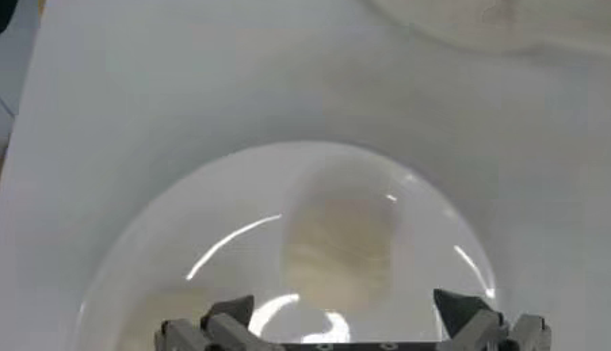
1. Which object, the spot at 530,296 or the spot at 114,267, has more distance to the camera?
the spot at 530,296
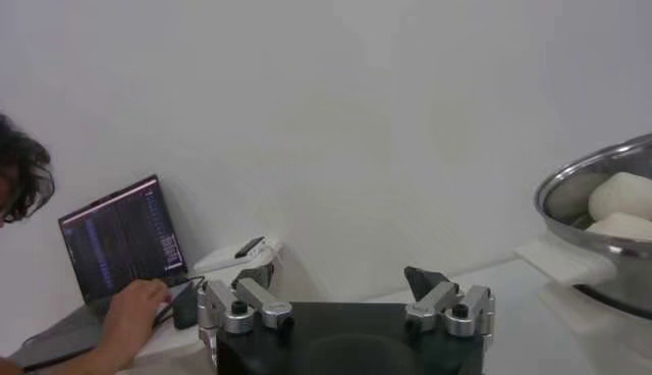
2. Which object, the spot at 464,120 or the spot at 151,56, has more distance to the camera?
the spot at 151,56
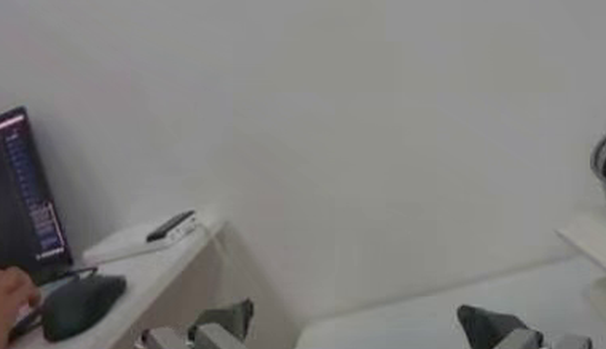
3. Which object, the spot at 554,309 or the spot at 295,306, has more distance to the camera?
the spot at 295,306
